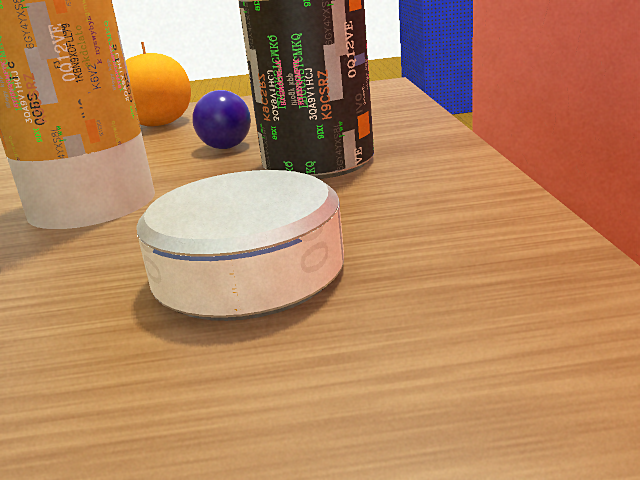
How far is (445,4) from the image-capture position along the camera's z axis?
9.353 feet

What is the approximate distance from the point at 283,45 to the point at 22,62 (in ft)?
0.44

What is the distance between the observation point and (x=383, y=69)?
4.39m

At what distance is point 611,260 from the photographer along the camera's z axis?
0.25 m

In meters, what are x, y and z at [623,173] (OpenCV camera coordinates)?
(0.191, -0.042, 0.391)

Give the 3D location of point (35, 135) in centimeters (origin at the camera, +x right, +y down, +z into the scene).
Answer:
(-14.9, -5.5, 32.5)

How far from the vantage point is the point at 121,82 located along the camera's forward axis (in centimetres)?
34.4

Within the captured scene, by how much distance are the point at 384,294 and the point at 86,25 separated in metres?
0.21

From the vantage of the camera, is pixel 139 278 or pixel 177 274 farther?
pixel 139 278

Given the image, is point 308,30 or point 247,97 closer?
point 308,30

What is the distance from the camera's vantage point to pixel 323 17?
0.34 m

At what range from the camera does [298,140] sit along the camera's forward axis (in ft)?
1.21

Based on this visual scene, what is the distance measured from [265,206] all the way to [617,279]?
14.0cm

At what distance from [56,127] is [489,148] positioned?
0.853 feet

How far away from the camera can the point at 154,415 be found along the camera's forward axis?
0.19 m

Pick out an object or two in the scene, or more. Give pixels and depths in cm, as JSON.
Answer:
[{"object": "can", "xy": [242, 244], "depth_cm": 22.4}]

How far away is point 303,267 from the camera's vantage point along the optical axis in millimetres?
236

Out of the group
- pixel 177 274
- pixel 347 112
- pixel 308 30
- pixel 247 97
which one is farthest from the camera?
pixel 247 97
